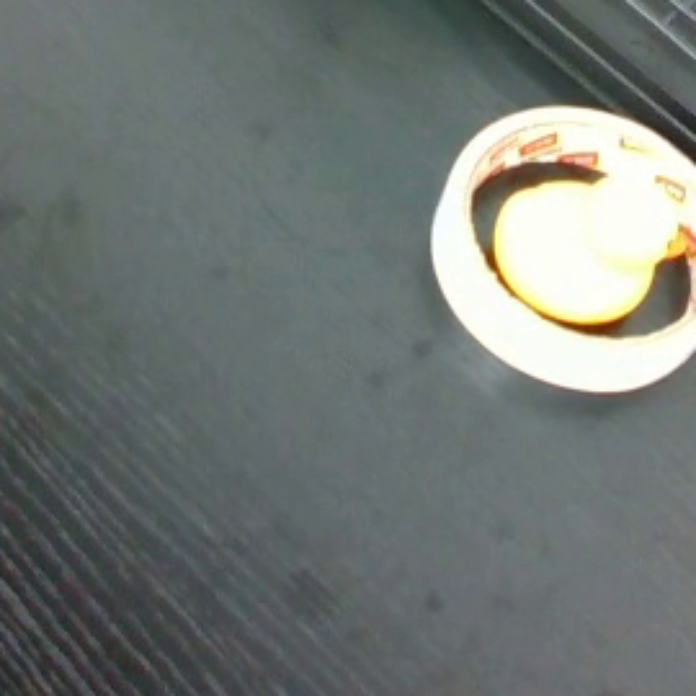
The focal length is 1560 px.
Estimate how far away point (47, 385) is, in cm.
44.1
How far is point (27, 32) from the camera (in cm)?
50.4
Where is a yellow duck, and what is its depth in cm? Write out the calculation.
Position in the image: (581, 246)
Endpoints: (581, 181), (596, 322)
Apparent span = sqrt((596 - 581)^2 + (322 - 181)^2) = 142 px
True span: about 4.4 cm
Depth = focal length * true span / apparent span = 1560 * 4.4 / 142 = 48.3 cm
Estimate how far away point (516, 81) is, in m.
0.535
